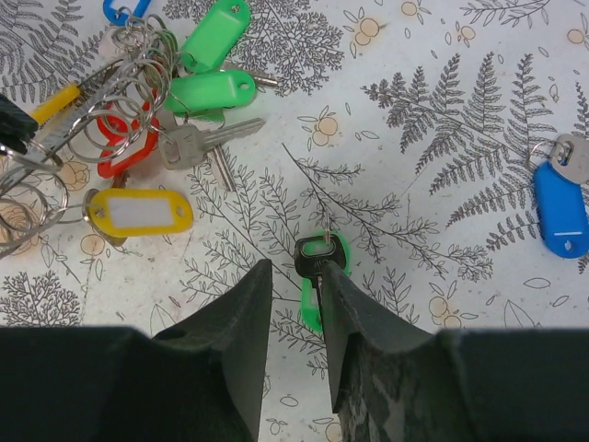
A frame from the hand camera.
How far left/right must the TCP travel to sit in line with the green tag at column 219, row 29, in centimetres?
For the green tag at column 219, row 29: 4.1 centimetres left.
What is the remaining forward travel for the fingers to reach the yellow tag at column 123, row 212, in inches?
Roughly 0.8 inches ahead of the tips.
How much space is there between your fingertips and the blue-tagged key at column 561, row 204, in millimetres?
approx 133 millimetres
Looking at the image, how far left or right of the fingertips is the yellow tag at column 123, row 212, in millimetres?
Something like 74 millimetres left.
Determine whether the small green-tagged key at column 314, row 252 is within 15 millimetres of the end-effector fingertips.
no
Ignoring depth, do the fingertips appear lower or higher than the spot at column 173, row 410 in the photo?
In the photo, the fingertips appear higher than the spot at column 173, row 410.
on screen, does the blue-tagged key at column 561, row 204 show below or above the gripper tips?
In the 2D image, the blue-tagged key at column 561, row 204 is above the gripper tips.
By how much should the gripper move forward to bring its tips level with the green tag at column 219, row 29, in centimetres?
Approx. 12.0 centimetres.
